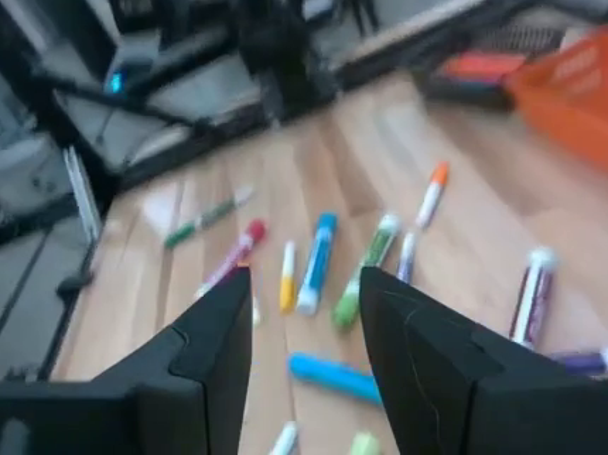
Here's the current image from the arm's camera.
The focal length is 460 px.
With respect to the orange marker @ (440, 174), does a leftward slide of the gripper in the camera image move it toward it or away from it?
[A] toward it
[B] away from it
B

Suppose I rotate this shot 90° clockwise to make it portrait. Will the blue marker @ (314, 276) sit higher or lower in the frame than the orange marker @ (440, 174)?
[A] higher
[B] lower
A

